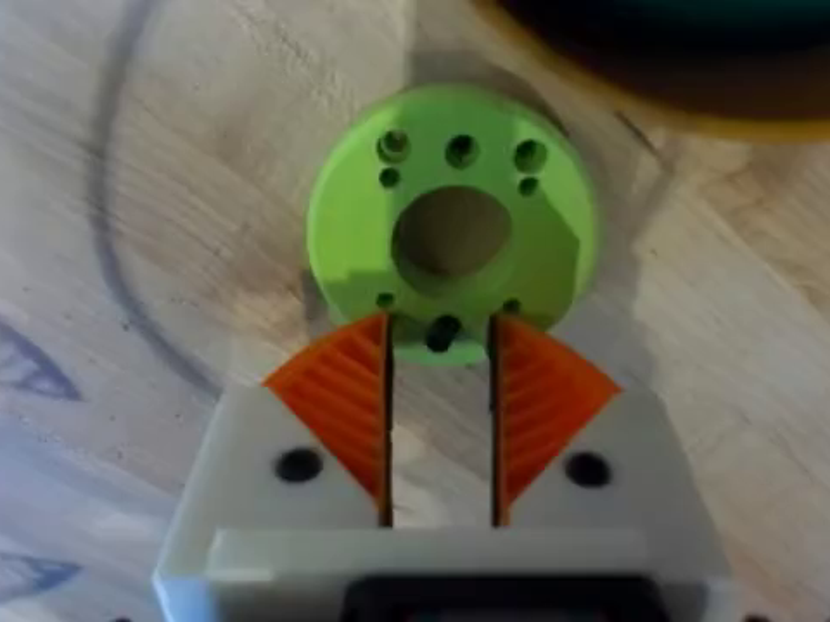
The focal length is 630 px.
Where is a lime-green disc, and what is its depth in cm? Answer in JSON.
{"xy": [448, 137], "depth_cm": 17.4}
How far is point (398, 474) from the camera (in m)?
0.260
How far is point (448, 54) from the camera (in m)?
0.183
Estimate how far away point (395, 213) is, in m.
0.184
